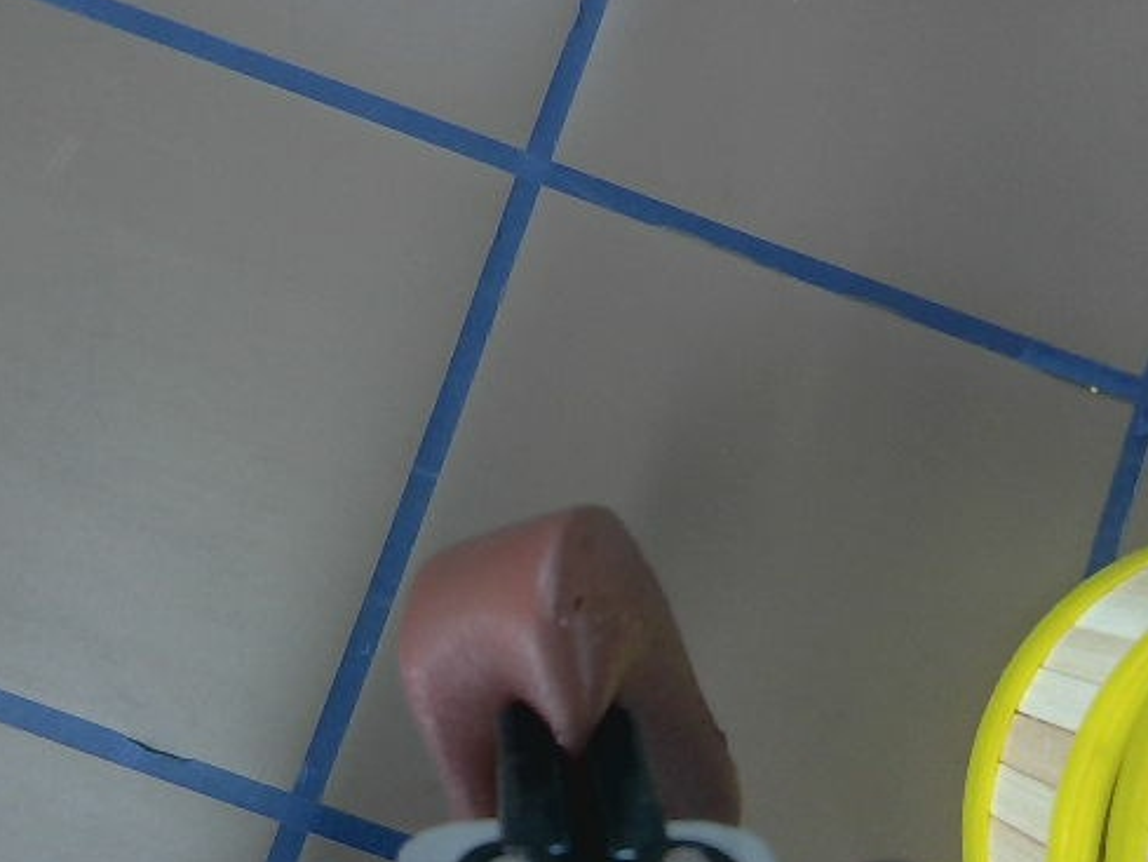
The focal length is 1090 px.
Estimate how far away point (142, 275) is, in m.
0.383
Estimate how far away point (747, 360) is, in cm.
39.3
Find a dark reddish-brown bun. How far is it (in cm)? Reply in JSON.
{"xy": [555, 621], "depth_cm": 14.6}
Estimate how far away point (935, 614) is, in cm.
38.7
